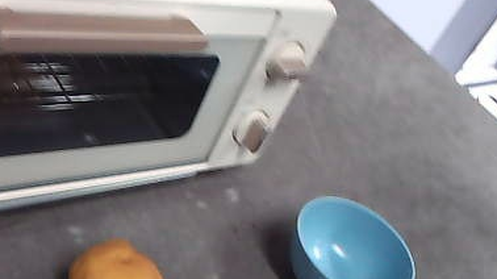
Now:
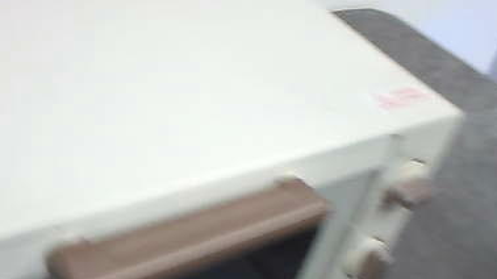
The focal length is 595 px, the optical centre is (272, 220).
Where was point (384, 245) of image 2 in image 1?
[268, 119]
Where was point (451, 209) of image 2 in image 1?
[348, 129]
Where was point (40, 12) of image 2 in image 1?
out of view
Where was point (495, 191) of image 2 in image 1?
[390, 124]
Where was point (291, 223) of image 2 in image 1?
[174, 42]
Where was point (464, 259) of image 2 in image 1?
[348, 166]
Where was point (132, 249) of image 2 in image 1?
[44, 24]
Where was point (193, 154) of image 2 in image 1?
out of view
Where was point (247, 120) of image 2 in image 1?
out of view
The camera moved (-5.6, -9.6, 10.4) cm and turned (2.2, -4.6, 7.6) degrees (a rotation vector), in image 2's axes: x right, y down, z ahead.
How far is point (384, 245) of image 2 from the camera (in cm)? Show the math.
Same point in image 1: (268, 119)
Lens distortion: small
Corrected for the turn = (268, 119) rotated by (-2.2, 4.6, -7.6) degrees = (304, 140)
Parallax in y = 140 - 245 = -105 px
Pixels from centre = 140 - 220 = -80 px
Depth = (focal length * move down - pixels from centre * move ahead) / parallax = (595 * (-9.6) - (-80) * 10.4) / (-105) = (-5712 - (-832)) / (-105) = -4880 / (-105) = 46.5 cm
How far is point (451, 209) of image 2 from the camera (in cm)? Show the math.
Same point in image 1: (348, 129)
Lens distortion: small
Corrected for the turn = (348, 129) rotated by (-2.2, 4.6, -7.6) degrees = (385, 139)
Parallax in y = 139 - 209 = -70 px
Pixels from centre = 139 - 220 = -81 px
Depth = (focal length * move down - pixels from centre * move ahead) / parallax = (595 * (-9.6) - (-81) * 10.4) / (-70) = (-5712 - (-842.4)) / (-70) = -4869.6 / (-70) = 69.6 cm
